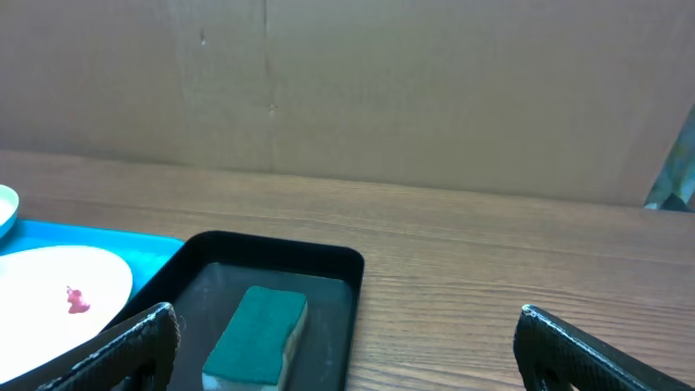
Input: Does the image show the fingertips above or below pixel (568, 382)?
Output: In the image, the fingertips are above pixel (568, 382).
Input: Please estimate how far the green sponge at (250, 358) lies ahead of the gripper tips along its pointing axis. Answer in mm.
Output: 110 mm.
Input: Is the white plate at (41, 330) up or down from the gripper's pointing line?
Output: In the end effector's frame, the vertical direction toward the white plate at (41, 330) is down.
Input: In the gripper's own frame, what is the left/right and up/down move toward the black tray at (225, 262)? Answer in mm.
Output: To center the black tray at (225, 262) on the tool axis, the gripper moves 135 mm to the left and 162 mm down.
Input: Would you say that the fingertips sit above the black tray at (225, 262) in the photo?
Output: No.
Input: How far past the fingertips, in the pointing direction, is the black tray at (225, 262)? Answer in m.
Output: 0.254 m.
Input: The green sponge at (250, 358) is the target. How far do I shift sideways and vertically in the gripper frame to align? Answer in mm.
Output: Shift 69 mm to the left and 144 mm down.
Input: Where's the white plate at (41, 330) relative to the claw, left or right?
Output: Left, no doubt.
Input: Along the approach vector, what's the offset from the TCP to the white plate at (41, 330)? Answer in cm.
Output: Roughly 14.7 cm.
